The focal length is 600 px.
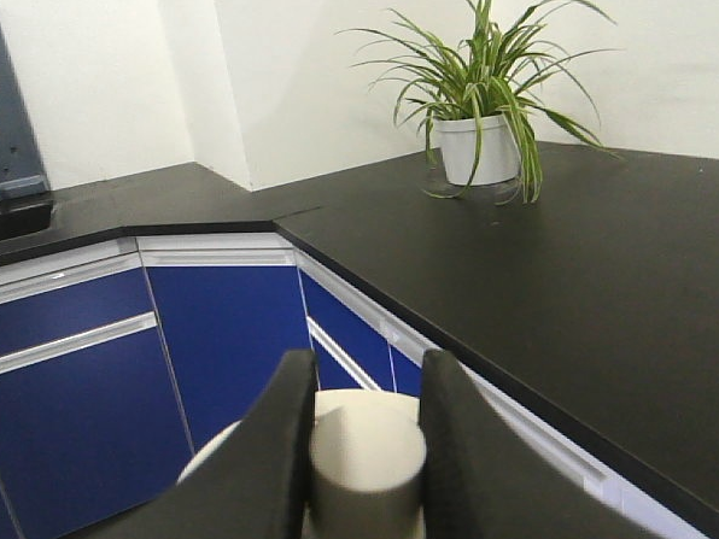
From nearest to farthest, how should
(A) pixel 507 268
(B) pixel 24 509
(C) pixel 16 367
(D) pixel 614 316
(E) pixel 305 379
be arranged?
(E) pixel 305 379 → (D) pixel 614 316 → (A) pixel 507 268 → (C) pixel 16 367 → (B) pixel 24 509

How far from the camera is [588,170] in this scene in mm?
1142

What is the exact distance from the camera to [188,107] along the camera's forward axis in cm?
185.4

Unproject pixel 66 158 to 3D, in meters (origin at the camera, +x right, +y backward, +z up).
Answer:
(-0.911, -1.863, 0.347)

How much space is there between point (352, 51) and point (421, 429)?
1431 millimetres

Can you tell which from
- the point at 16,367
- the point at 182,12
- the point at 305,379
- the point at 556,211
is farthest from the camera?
the point at 182,12

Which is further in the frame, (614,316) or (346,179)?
(346,179)

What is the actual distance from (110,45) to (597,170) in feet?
4.86

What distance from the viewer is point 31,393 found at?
1.31 m

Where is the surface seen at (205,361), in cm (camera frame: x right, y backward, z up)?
(-35.3, -137.8, -21.1)

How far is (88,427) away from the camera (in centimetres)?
138.9

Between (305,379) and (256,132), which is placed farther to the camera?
(256,132)

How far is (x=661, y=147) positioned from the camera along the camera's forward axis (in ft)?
3.93

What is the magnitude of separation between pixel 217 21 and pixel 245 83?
14.0cm

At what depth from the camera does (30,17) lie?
1.71m

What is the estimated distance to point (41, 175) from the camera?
180.2cm

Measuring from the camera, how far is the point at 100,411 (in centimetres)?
138.9

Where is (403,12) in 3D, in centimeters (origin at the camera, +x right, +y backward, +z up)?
(10.9, -145.1, 63.6)

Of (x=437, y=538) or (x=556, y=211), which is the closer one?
(x=437, y=538)

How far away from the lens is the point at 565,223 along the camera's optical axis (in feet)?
2.88

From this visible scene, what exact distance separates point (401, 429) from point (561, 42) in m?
1.44

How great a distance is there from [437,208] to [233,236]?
0.43 metres

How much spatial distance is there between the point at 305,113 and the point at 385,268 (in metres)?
0.72
